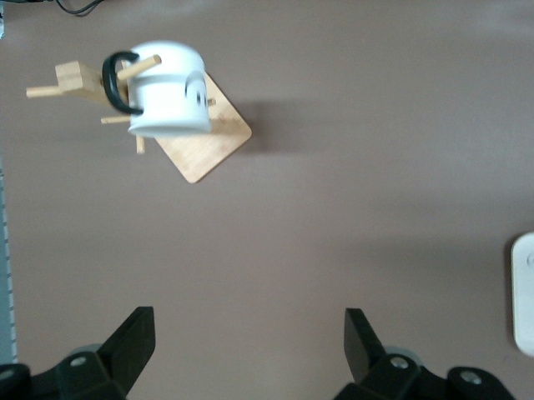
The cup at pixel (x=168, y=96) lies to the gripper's left.
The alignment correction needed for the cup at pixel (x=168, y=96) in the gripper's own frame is 9.4 cm to the left and 15.7 cm up.
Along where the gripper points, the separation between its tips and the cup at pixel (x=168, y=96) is 18.1 cm.
